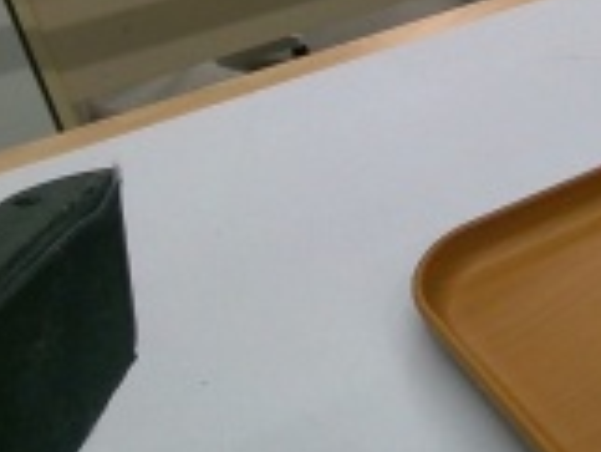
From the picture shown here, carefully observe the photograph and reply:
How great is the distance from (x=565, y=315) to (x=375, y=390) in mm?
59

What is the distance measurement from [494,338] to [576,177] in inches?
2.95

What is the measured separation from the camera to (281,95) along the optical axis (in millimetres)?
442

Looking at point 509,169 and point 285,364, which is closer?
point 285,364

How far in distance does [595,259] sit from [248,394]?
11.3cm

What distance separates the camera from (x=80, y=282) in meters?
0.09

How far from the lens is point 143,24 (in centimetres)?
141.3

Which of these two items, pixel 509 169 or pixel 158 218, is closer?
pixel 509 169

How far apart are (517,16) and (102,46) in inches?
42.18

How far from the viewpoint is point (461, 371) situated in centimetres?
22.5

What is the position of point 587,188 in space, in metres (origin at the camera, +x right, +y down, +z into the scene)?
(0.100, -0.013, 0.270)

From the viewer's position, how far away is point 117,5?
1.39 metres

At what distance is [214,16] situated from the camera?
1.44 m

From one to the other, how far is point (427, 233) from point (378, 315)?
0.153ft

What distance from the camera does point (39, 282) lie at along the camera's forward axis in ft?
0.26

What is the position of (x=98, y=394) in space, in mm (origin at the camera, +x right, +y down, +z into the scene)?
(-21, 18, 92)

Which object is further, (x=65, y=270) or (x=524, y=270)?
(x=524, y=270)

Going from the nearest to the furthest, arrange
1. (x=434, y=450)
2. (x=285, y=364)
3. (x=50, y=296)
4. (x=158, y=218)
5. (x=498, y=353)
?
1. (x=50, y=296)
2. (x=434, y=450)
3. (x=498, y=353)
4. (x=285, y=364)
5. (x=158, y=218)

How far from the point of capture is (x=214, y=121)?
43.1cm

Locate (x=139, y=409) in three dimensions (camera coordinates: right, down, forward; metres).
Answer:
(-0.045, 0.052, 0.248)

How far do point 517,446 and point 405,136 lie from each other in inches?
7.49

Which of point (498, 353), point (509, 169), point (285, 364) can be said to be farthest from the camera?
point (509, 169)

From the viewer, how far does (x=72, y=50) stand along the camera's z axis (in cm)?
140.1
